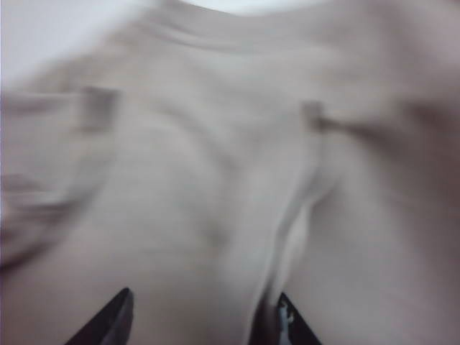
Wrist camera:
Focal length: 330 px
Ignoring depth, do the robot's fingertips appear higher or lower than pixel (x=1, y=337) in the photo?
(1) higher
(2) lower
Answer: 1
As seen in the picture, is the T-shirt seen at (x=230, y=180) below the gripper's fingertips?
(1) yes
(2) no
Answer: 2
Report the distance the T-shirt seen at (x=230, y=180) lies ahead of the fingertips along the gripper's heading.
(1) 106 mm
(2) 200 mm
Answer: 1
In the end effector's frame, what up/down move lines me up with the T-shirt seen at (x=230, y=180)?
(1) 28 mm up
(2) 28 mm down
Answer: 2
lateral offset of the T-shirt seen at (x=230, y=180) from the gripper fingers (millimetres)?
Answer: 4 mm right
